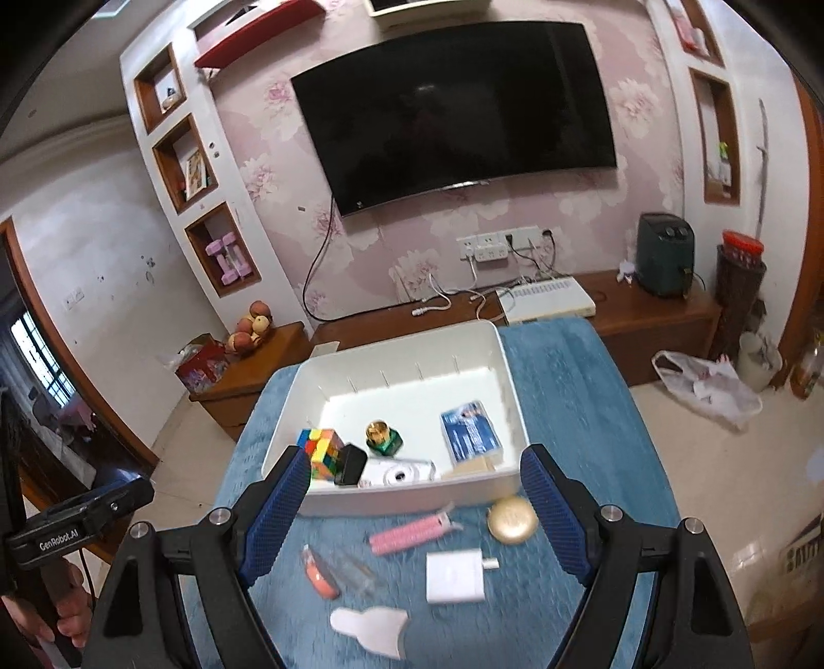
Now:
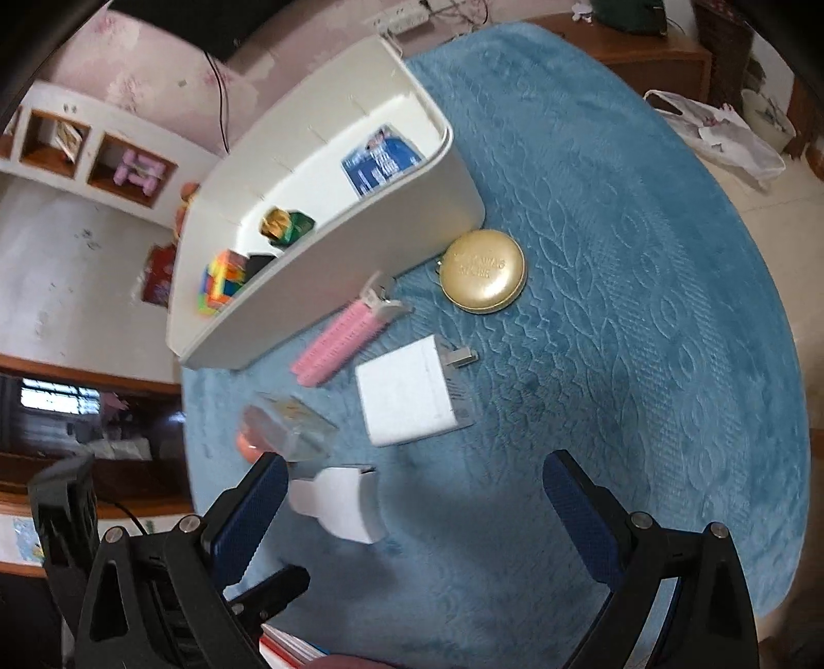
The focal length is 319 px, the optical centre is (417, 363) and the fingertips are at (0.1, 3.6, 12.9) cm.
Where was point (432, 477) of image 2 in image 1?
[450, 625]
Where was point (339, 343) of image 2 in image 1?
[413, 537]
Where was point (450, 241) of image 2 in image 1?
[497, 499]
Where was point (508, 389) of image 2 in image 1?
[510, 585]
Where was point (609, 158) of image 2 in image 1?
[603, 462]
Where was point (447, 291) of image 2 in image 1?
[490, 527]
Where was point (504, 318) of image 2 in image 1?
[517, 547]
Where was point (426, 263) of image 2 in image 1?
[479, 506]
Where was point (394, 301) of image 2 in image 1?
[457, 525]
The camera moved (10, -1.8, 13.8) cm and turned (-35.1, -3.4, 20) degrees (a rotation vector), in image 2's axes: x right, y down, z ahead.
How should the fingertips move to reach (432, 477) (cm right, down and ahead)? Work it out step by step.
In image 1: (450, 625)
Lens distortion: too large to triangulate
Depth ≈ 19.5 cm
Right of the camera ≈ 0.9 cm
Down from the camera ≈ 7.3 cm
From the fingertips = (right, down, depth) - fingertips = (0.9, 7.3, 19.5) - (0.1, 3.6, 12.9) = (0.8, 3.7, 6.6) cm
Between the fingers? no
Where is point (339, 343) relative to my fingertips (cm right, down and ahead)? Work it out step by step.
In image 1: (413, 537)
Lens distortion: too large to triangulate
Depth ≈ 22.0 cm
Right of the camera = (x - centre x) × depth / focal length = (339 - 417) × 22.0 / 319 = -5.4 cm
Down from the camera = (y - centre y) × depth / focal length = (343 - 363) × 22.0 / 319 = -1.4 cm
From the fingertips = (right, down, depth) - fingertips = (-5.4, -1.4, 22.0) - (0.1, 3.6, 12.9) = (-5.5, -5.0, 9.1) cm
Between the fingers? no
